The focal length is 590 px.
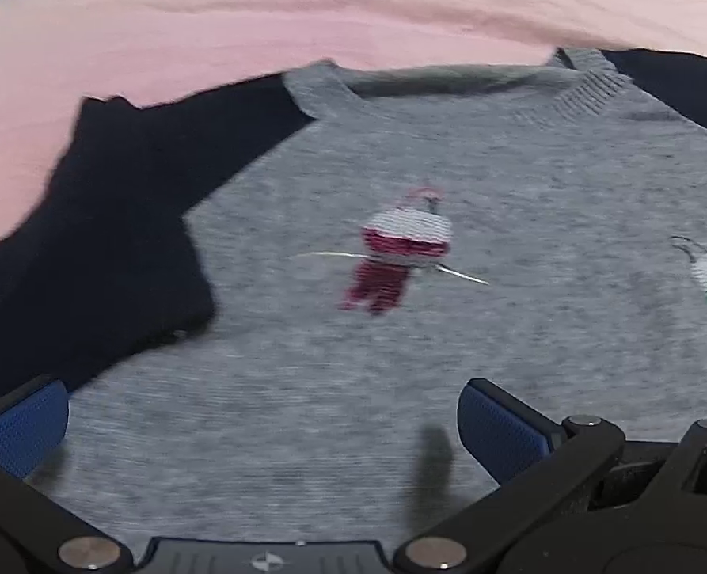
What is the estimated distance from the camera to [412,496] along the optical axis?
0.156 m

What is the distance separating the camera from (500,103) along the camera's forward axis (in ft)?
1.009

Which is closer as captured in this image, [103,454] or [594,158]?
[103,454]

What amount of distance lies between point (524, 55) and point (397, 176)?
6.44 inches

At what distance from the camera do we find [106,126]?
0.257 meters

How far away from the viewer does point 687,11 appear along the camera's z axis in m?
0.385

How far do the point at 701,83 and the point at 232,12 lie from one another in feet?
1.069

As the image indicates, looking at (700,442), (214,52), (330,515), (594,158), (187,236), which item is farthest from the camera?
(214,52)

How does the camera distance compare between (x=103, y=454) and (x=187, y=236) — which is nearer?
(x=103, y=454)

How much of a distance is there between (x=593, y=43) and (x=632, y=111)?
9.1 centimetres

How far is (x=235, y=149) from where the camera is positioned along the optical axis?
0.924ft

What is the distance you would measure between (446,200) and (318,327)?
8.9 cm

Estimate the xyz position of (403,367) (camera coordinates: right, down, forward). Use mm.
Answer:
(16, 26, 190)

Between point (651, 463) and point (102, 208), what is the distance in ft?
0.683

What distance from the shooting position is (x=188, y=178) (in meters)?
0.263

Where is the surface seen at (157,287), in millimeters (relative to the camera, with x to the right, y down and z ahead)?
(-67, 0, 196)

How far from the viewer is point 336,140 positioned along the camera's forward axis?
288mm

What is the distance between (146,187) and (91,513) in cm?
13.6

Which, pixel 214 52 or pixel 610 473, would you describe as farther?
pixel 214 52

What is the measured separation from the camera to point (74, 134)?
258mm

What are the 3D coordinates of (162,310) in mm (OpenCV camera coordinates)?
(-63, 8, 190)

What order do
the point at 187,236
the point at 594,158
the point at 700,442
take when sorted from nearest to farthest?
1. the point at 700,442
2. the point at 187,236
3. the point at 594,158

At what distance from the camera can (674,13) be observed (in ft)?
1.249
